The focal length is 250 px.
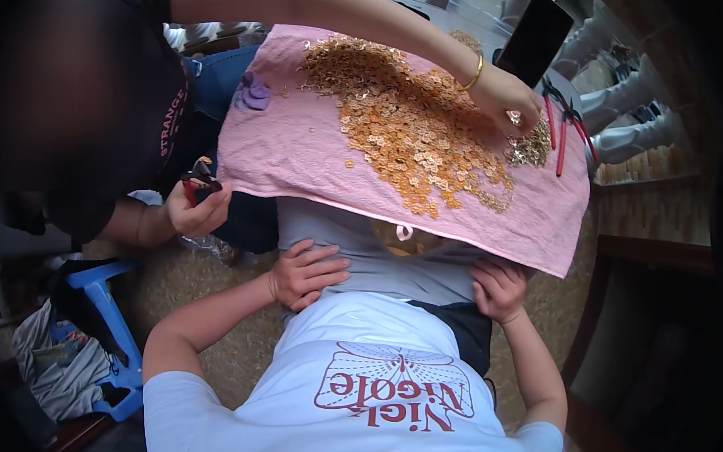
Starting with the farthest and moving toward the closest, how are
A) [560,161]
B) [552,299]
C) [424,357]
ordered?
1. [552,299]
2. [560,161]
3. [424,357]

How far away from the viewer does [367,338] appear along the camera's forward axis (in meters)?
0.271

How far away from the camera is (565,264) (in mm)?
301

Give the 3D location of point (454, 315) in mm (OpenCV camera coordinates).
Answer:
(147, 140, 353)

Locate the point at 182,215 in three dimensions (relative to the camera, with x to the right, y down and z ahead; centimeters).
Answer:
(-20.0, -1.1, 22.6)

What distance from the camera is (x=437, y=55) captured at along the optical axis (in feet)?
0.693

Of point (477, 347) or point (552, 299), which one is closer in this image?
point (477, 347)

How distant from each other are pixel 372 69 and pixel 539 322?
3.778ft

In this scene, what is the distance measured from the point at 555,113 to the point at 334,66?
373 mm

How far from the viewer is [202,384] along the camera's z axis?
0.575 ft

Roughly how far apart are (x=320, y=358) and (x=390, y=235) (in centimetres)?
63.4

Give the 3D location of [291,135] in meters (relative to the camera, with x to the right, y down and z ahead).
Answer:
(-0.091, -0.117, 0.299)

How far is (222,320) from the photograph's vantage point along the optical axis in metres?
0.322

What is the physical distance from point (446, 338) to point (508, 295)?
0.127 m

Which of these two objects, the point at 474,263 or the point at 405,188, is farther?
the point at 474,263

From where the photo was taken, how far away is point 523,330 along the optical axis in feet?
1.068

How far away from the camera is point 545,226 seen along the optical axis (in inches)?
12.12

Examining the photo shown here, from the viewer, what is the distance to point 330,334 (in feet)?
0.908

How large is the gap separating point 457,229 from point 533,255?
5.60 inches

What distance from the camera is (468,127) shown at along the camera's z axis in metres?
0.299

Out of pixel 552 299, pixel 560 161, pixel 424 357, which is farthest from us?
pixel 552 299

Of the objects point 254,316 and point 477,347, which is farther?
point 254,316

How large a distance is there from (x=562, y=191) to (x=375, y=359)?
0.367 m
